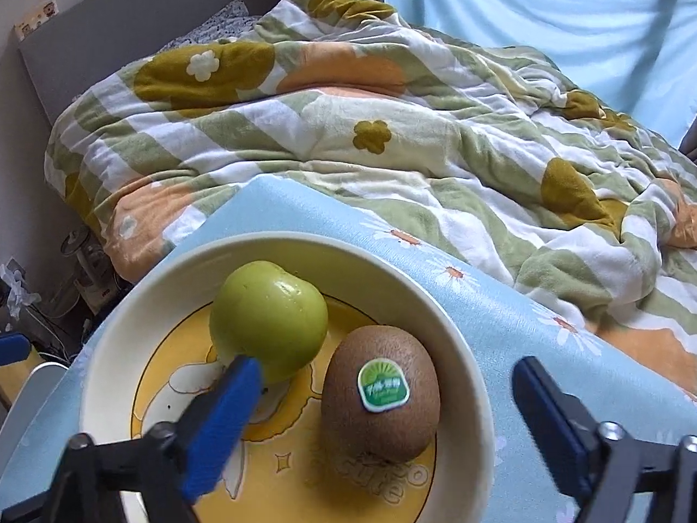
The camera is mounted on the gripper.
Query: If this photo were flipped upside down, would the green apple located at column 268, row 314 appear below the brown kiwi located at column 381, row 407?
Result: yes
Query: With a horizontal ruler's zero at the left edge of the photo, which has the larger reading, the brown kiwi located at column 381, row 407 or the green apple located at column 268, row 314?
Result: the brown kiwi
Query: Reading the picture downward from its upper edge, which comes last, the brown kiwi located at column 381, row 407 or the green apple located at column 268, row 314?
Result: the brown kiwi
